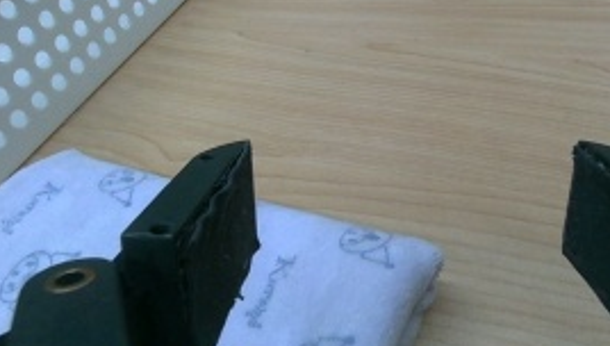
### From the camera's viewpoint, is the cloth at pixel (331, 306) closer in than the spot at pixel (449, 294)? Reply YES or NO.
YES.

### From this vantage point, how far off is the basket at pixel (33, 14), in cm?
About 26.4 cm.

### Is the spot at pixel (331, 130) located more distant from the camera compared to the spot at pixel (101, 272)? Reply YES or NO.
YES.

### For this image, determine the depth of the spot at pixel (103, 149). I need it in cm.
About 27.8 cm.

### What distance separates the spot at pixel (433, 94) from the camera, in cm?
About 24.8 cm.

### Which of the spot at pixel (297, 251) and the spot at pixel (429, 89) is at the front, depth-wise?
The spot at pixel (297, 251).

